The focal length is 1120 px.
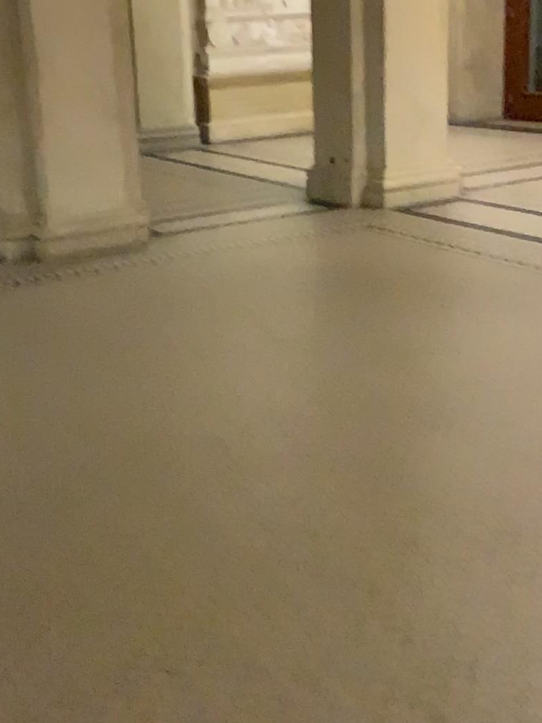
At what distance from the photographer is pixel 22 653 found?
106 inches

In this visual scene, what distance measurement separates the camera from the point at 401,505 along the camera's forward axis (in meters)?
3.40

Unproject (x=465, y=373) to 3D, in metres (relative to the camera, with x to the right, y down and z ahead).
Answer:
(0.78, 0.05, 4.52)

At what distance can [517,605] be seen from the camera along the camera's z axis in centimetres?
282

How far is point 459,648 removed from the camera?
266 cm

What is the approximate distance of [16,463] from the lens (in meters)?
3.80

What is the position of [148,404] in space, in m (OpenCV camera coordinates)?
(-0.47, 0.17, 4.29)

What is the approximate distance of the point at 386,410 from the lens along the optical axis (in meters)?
4.17

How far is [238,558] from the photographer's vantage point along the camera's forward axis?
3103 mm

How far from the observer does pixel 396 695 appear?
250cm

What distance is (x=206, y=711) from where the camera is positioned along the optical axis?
247 centimetres
